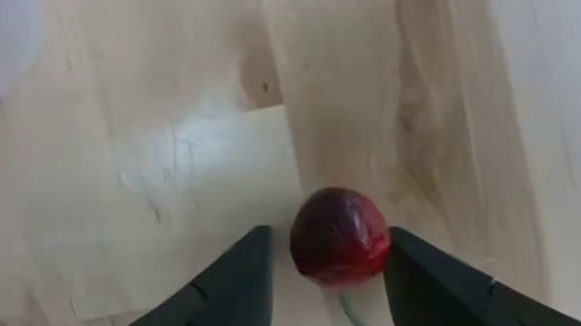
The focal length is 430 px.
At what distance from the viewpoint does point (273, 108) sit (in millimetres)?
107

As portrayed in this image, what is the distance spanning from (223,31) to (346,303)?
0.245 ft

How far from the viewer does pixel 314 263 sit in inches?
3.53

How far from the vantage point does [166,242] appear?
0.109m

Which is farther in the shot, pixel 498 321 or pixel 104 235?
pixel 104 235

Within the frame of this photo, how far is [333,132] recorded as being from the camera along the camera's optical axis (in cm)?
10.8

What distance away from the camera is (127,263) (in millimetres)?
109

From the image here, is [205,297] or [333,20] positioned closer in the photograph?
[205,297]

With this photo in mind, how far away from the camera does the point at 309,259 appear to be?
0.295 feet

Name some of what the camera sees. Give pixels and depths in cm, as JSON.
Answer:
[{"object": "dark red cherry", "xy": [338, 238], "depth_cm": 8.8}]

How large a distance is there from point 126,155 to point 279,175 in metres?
0.038

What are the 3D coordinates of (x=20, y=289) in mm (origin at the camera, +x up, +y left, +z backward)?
(-32, 68, -110)

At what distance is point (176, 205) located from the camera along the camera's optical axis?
0.356 feet

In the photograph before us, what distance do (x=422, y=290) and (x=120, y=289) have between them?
7.4cm

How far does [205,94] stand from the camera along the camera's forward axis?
0.349 ft

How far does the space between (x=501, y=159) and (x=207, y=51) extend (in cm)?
7.8

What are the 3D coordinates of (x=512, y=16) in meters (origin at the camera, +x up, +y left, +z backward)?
(0.036, -0.054, -0.106)
